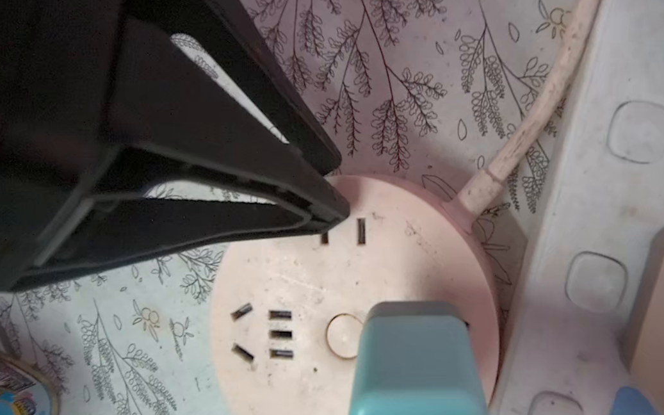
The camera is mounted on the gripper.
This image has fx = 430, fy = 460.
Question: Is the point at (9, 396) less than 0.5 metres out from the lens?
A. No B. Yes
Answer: B

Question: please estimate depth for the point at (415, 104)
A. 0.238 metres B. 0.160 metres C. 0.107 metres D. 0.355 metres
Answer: B

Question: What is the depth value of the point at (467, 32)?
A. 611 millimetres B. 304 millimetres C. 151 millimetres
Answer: C

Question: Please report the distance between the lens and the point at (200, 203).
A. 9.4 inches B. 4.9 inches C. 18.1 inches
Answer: B

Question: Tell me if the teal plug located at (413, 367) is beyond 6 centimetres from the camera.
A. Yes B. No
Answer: A

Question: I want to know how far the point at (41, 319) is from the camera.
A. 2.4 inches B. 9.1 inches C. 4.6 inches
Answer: B

